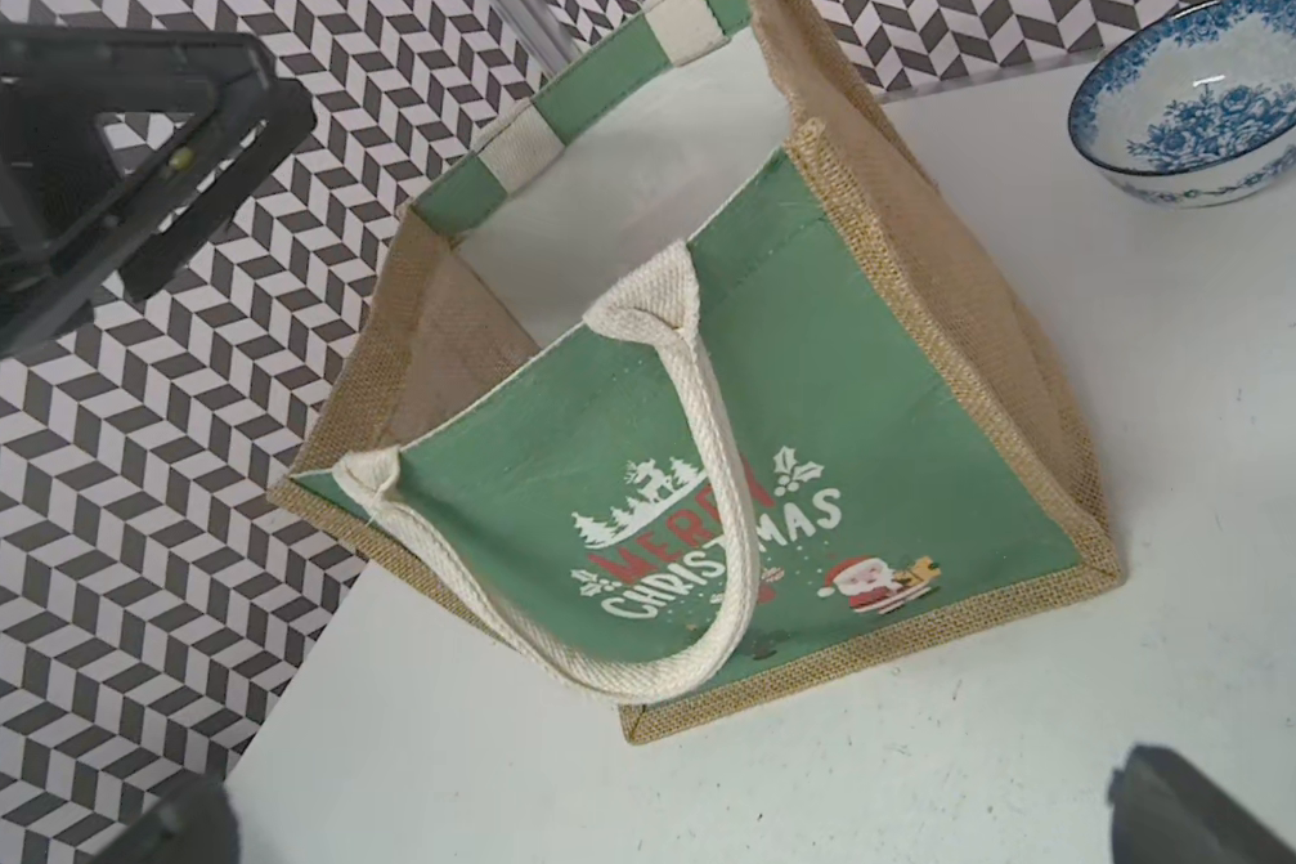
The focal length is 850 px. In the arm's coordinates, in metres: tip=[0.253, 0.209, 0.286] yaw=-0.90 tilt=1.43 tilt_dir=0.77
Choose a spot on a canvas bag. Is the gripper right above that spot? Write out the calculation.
Canvas bag: at (862, 451)
Where the gripper would land: below the image
Offset right in the image ≈ 0.002 m
Offset up in the image ≈ 0.180 m
Image right, in the arm's axes = (cos(yaw), sin(yaw)) = (cos(-0.90), sin(-0.90)) = (0.622, -0.783)
Image up, in the arm's axes = (-sin(yaw), cos(yaw)) = (0.783, 0.622)
Move = offset right × image right + offset up × image up = 0.002 × (0.622, -0.783) + 0.180 × (0.783, 0.622) = (0.142, 0.110) m
New position = tip + move = (0.253, 0.209) + (0.142, 0.110) = (0.395, 0.319) m
Distance to move = √(0.142² + 0.110²) = 0.180 m
Lined up (within 0.02 m)? 0.180 ≥ 0.02, so no
